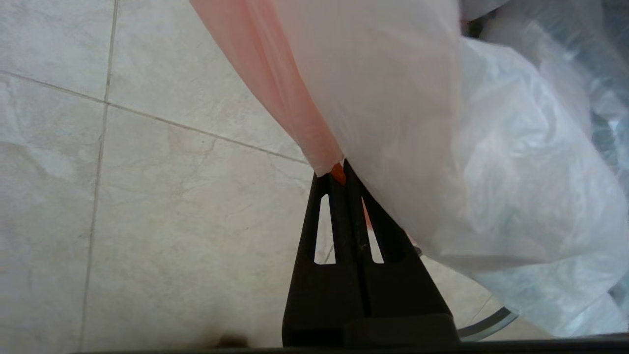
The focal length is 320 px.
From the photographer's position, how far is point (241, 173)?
1.271 ft

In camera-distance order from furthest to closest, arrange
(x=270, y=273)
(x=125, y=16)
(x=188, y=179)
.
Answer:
1. (x=270, y=273)
2. (x=188, y=179)
3. (x=125, y=16)

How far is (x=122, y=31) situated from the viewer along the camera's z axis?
30.8cm

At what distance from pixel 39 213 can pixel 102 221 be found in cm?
7.1

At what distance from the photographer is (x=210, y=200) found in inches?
15.75

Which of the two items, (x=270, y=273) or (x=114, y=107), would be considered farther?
(x=270, y=273)

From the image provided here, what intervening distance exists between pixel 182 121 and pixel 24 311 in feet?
1.24

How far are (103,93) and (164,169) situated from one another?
100 mm

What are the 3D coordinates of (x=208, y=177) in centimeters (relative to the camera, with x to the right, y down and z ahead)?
(-12.9, -0.4, 38.6)

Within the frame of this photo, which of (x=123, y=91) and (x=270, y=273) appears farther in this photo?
(x=270, y=273)

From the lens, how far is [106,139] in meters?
0.35

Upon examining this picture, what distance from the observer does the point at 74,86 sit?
0.33m

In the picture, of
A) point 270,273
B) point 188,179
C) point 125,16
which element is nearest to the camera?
point 125,16

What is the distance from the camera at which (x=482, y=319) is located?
0.56 metres

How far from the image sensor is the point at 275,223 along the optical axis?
16.73 inches

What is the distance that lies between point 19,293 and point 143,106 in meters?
0.34

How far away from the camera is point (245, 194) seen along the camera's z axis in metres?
0.40

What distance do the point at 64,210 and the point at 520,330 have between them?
765 millimetres

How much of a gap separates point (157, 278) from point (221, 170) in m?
0.20

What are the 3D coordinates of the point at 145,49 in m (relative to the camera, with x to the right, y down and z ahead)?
(-0.169, -0.131, 0.317)

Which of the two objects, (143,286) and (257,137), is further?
(143,286)

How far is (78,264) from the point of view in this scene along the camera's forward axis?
425 millimetres

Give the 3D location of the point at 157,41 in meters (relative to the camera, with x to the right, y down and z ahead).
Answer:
(-0.156, -0.138, 0.314)
